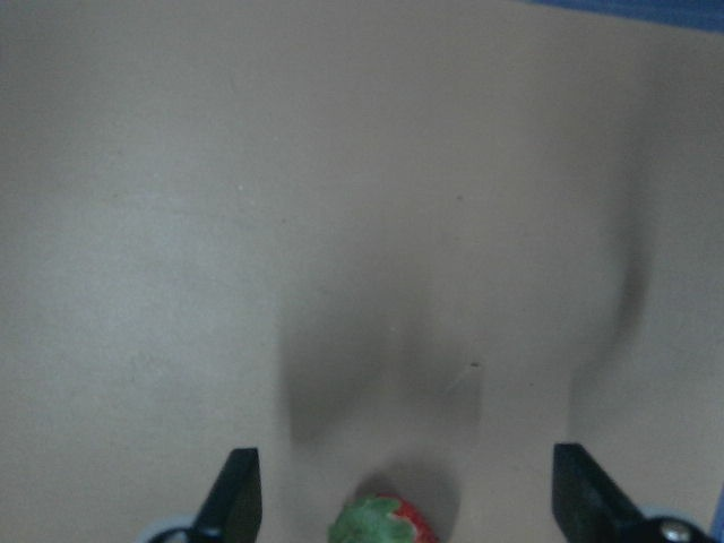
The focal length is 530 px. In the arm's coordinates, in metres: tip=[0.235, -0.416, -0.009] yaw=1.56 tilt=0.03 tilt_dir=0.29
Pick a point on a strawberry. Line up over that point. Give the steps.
Strawberry: at (376, 519)
Spot straight below the gripper: (403, 462)
Gap right in the image ≈ -0.009 m
Gap up in the image ≈ -0.010 m
Image right, in the arm's axes = (cos(yaw), sin(yaw)) = (cos(1.56), sin(1.56)) = (0.011, 1.000)
Image up, in the arm's axes = (-sin(yaw), cos(yaw)) = (-1.000, 0.011)
Move = gap right × image right + gap up × image up = -0.009 × (0.011, 1.000) + (-0.010) × (-1.000, 0.011) = (0.010, -0.009) m
Goal = tip + move = (0.235, -0.416) + (0.010, -0.009) = (0.245, -0.425) m
Length of the move = √(0.010² + (-0.009)²) = 0.013 m
Already lined up (within 0.02 m)? 0.013 < 0.02, so yes
